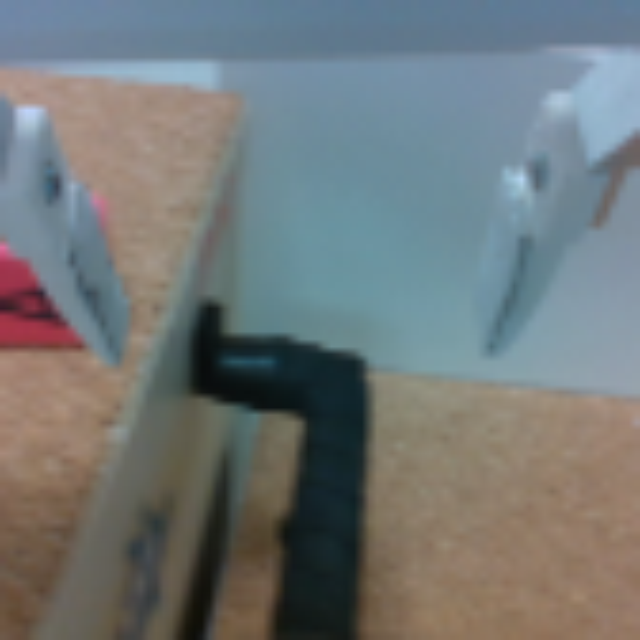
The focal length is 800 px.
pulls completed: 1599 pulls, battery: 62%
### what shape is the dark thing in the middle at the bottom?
bent, like an upside-down l

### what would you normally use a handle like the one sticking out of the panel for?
it's for grabbing so you can pull or move what it's attached to.

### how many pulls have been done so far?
1599 pulls

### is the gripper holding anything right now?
no, its jaws are open and it isn't holding anything.

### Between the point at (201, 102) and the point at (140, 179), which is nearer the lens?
The point at (140, 179).

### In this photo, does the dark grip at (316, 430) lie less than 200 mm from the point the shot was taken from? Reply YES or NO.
NO.

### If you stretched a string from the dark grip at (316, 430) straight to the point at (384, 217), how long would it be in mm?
210 mm.

